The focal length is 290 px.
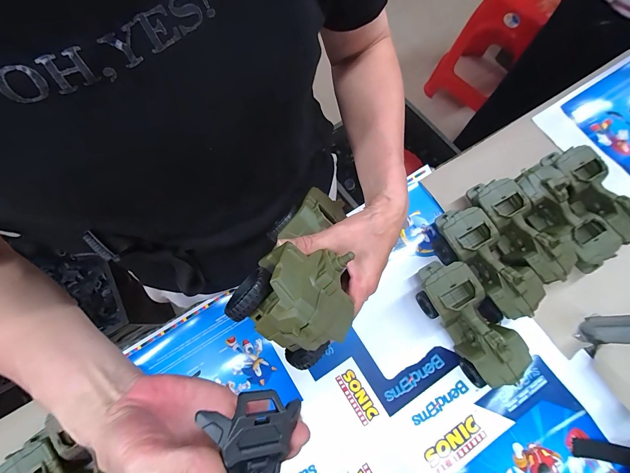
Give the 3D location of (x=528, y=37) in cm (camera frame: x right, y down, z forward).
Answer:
(72.6, -67.7, 100.5)

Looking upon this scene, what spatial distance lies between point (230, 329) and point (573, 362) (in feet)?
1.804

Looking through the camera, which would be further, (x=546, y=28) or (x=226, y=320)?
(x=546, y=28)

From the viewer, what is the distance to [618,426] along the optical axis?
0.432 metres

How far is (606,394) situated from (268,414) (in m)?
0.541

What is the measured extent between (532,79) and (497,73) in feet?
2.331

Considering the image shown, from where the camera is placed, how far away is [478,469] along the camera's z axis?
0.426 meters

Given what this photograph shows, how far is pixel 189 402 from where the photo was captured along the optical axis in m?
0.221

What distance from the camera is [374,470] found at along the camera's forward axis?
42.3 centimetres

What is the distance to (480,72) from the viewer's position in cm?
146.2

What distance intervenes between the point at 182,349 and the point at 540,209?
2.104 feet

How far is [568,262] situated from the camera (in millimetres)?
456

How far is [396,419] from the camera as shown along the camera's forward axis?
1.453 feet

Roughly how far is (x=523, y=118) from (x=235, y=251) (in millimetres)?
638

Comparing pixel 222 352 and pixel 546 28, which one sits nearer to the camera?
pixel 222 352

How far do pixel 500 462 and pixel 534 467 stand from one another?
47 millimetres

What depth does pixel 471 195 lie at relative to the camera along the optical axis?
523mm

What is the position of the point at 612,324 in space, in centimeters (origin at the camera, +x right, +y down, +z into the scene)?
(44.4, 13.2, 44.1)

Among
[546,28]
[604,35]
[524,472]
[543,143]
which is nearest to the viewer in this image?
[524,472]

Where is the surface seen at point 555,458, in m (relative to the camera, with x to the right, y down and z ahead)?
(0.348, 0.321, 0.426)

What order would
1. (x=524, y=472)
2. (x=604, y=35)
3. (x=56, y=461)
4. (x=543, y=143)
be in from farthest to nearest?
(x=604, y=35), (x=543, y=143), (x=524, y=472), (x=56, y=461)

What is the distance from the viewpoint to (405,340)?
0.483 meters

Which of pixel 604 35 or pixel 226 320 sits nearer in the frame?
pixel 226 320
